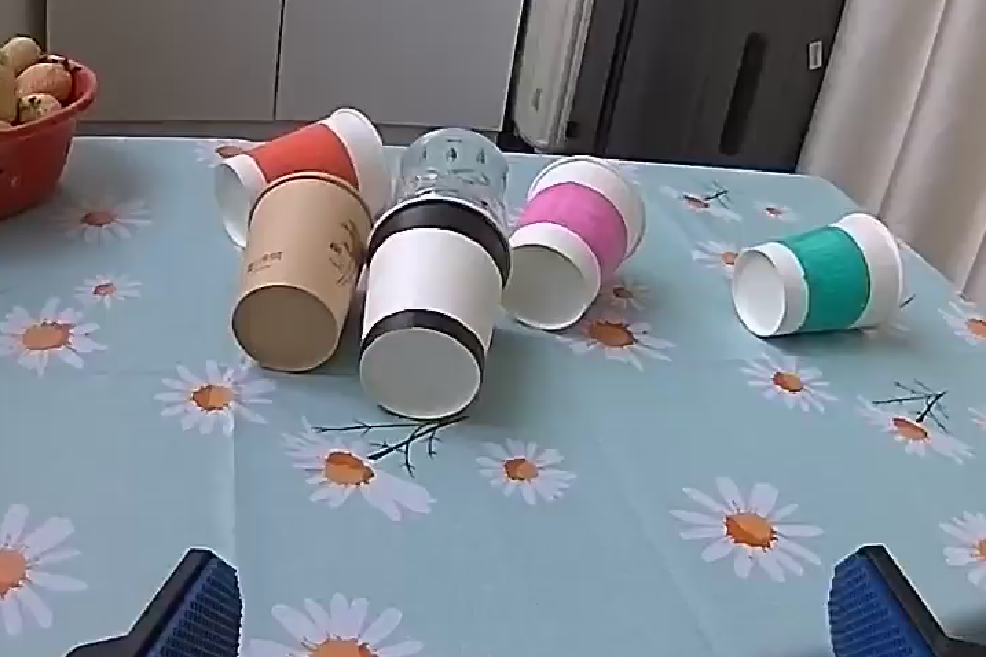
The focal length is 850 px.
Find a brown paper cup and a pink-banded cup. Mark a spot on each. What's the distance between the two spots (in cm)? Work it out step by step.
Brown paper cup: pixel (300, 276), depth: about 36.7 cm
Pink-banded cup: pixel (576, 242), depth: about 44.3 cm
Offset across the image: about 12.8 cm
Depth offset = 44.3 - 36.7 = 7.6 cm
Distance = sqrt(offset across the image^2 + depth offset^2) = sqrt(12.8^2 + 7.6^2) = 14.9 cm
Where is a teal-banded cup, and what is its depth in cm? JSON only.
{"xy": [818, 272], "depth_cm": 47.6}
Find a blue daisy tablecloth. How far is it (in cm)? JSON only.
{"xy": [98, 462], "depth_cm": 31.3}
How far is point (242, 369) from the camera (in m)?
0.387
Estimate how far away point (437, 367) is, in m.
0.361
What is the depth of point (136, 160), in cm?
56.0
